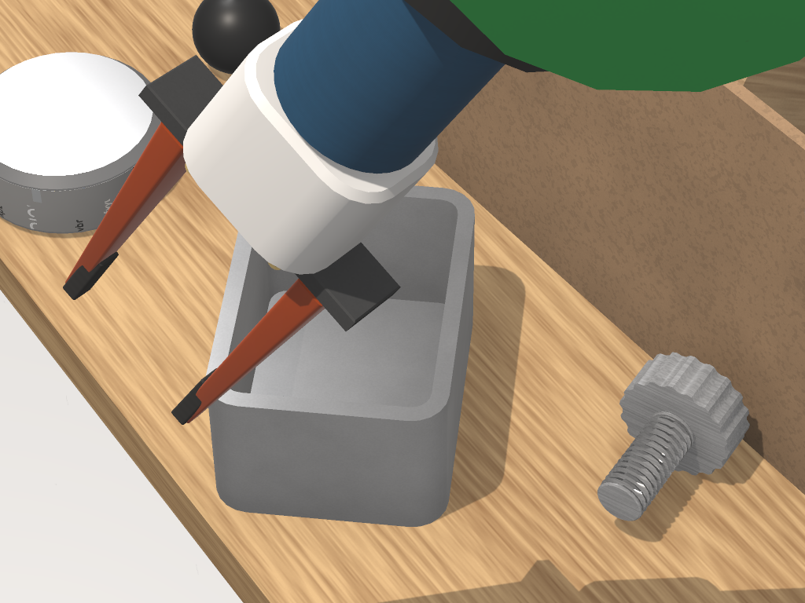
**Question:** Camera-to-bin at (355, 366) range? (Unit: inches)
**Answer:** 42.2 inches

**Question:** Camera-to-can at (69, 139) range? (Unit: inches)
**Answer:** 43.9 inches

**Question:** Camera-to-ball at (232, 30) range? (Unit: inches)
**Answer:** 45.8 inches

**Question:** Camera-to-bolt at (672, 430) range? (Unit: inches)
**Answer:** 39.7 inches

**Question:** Camera-to-point at (510, 517) range? (Unit: inches)
**Answer:** 40.2 inches

**Question:** Camera-to-point at (575, 124) range? (Unit: inches)
**Answer:** 40.8 inches

**Question:** Let me check the distance from the can at (69, 139) to the bin at (355, 366). (Unit: inches)
**Answer:** 6.4 inches

